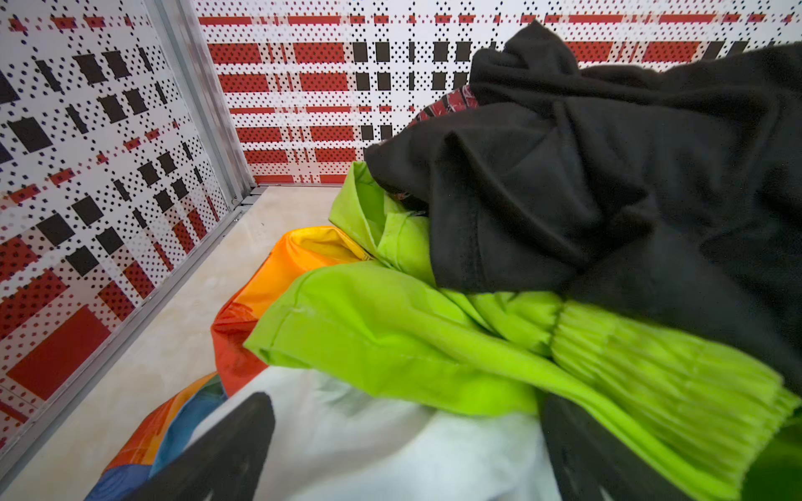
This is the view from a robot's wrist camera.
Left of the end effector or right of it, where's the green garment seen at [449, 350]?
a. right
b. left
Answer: a
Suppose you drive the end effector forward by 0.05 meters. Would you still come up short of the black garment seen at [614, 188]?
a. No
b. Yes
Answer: a
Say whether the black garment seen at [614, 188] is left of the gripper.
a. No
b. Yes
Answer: a
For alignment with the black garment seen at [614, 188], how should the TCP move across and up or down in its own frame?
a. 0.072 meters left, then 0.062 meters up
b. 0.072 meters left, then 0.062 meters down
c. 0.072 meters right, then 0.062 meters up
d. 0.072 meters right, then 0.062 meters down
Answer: c
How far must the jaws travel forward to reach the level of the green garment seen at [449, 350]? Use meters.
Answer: 0.010 meters
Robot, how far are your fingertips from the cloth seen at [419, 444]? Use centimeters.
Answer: 1.3 centimeters
